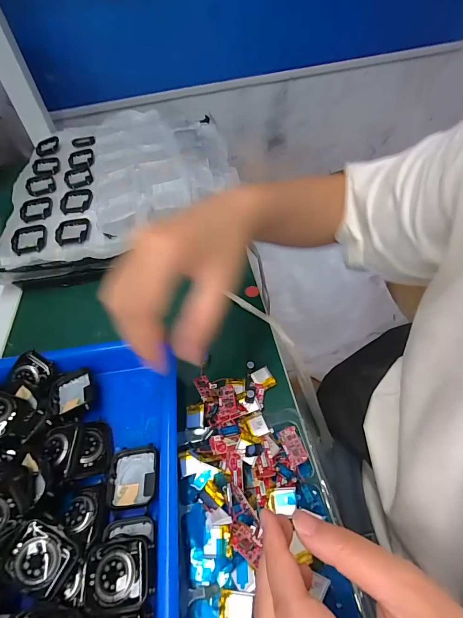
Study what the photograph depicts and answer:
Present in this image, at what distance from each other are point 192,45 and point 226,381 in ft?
2.22

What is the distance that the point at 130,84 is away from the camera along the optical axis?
2.805 feet

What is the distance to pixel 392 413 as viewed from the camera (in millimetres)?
328

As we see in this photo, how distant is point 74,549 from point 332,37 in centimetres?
99.3

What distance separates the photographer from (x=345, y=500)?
0.41 m

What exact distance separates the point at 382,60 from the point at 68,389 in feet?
3.56

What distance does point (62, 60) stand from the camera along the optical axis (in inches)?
31.67

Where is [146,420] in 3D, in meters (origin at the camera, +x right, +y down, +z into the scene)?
(-0.073, 0.095, 0.285)

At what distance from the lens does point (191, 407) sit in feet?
0.96

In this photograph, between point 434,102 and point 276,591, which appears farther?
point 434,102

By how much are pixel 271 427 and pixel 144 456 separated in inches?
4.15

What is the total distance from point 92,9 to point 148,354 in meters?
0.72

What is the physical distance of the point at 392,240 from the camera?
283 mm

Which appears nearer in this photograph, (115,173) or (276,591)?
(276,591)

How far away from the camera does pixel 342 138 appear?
112.9 cm

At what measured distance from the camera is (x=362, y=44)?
0.82 meters

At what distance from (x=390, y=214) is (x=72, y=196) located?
0.39m

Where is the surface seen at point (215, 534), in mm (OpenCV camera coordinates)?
(-11, 157, 232)

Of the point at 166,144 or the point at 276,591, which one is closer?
the point at 276,591

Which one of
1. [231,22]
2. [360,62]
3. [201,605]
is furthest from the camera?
[360,62]

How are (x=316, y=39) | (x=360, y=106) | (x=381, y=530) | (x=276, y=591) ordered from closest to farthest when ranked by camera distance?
(x=276, y=591) → (x=381, y=530) → (x=316, y=39) → (x=360, y=106)

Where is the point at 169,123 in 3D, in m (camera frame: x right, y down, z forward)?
(-0.104, -0.309, 0.555)

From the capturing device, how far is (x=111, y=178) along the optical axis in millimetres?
446
